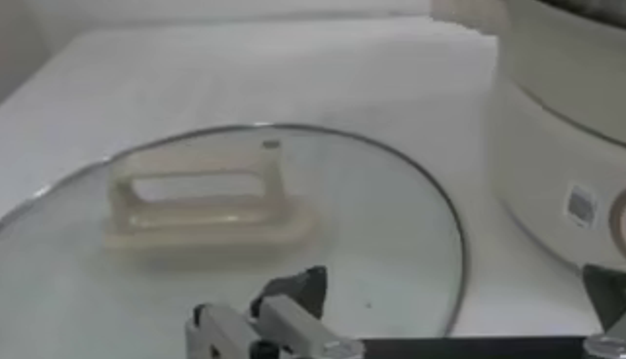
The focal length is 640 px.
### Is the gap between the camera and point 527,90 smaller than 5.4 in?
No.

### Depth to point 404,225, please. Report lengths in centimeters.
38.3

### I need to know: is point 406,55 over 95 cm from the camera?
No.

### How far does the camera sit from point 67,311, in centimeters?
36.6

